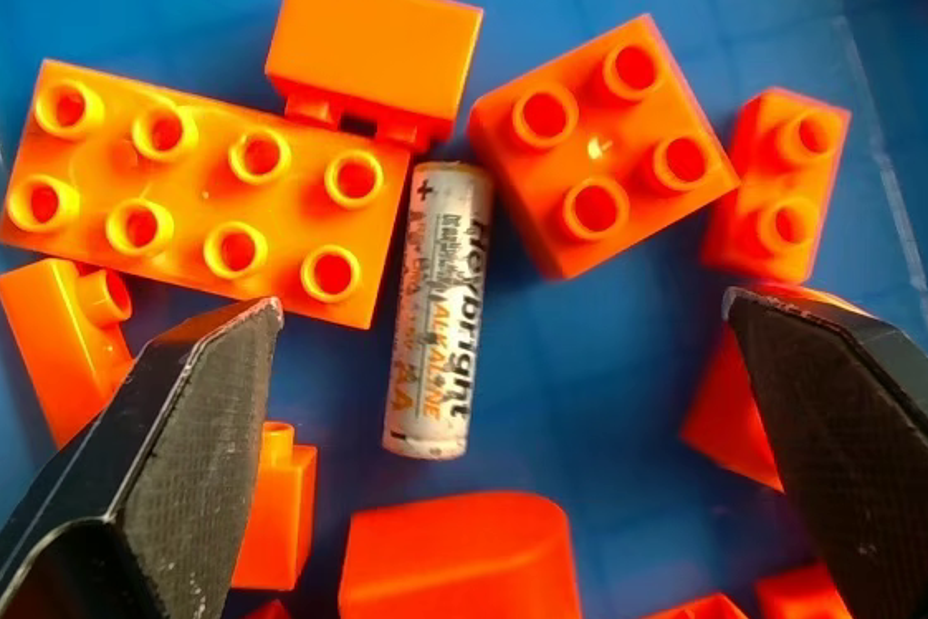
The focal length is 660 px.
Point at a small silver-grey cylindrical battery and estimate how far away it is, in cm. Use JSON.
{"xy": [450, 199], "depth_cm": 10.4}
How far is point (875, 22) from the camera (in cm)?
12.4
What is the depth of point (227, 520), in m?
0.076
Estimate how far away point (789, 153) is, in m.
0.109
